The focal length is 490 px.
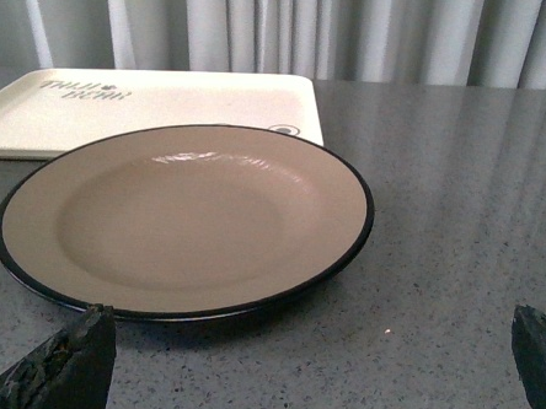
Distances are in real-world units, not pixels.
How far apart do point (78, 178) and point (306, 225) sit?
6.47 inches

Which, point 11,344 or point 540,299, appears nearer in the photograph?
point 11,344

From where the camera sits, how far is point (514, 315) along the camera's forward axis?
0.288m

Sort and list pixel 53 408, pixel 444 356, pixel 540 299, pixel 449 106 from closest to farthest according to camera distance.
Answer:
1. pixel 53 408
2. pixel 444 356
3. pixel 540 299
4. pixel 449 106

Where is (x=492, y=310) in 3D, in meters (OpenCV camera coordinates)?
(0.130, 0.063, 0.291)

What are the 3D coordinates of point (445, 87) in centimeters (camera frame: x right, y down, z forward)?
(24.8, -16.8, 70.7)

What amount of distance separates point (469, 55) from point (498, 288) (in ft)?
1.591

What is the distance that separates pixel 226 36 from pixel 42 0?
263 mm

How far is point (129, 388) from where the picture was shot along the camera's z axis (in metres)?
0.234

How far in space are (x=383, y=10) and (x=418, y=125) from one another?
19.9 centimetres

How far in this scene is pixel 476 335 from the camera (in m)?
0.272

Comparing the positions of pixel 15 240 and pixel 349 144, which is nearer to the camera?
pixel 15 240

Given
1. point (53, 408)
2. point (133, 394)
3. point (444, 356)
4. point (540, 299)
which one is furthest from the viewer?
point (540, 299)

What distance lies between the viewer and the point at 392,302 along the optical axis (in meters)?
0.295

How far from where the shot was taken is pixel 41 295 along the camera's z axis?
22.2 cm

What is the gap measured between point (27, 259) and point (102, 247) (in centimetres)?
7.0

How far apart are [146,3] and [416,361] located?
613 millimetres

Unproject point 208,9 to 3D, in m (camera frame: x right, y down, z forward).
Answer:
(-0.088, -0.265, 0.663)

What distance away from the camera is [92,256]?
0.308 meters

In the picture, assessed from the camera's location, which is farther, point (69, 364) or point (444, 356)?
point (444, 356)

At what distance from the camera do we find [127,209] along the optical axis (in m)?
0.348

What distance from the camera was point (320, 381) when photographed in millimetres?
241

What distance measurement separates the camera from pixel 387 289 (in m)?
0.305
